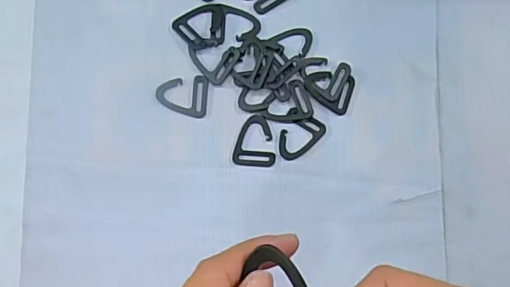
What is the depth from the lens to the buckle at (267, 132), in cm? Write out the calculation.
Edge pixels: (253, 114), (253, 166)
Physical size parallel to the image plane ≈ 4.4 cm
Apparent size = 166 - 114 = 52 px
Focal length ≈ 470 px
Depth = focal length · physical size / apparent size = 470 · 4.4 / 52 = 39.8 cm
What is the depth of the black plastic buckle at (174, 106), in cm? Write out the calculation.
Edge pixels: (155, 96), (207, 96)
Physical size parallel to the image plane ≈ 4.5 cm
Apparent size = 207 - 155 = 52 px
Depth = focal length · physical size / apparent size = 470 · 4.5 / 52 = 40.7 cm
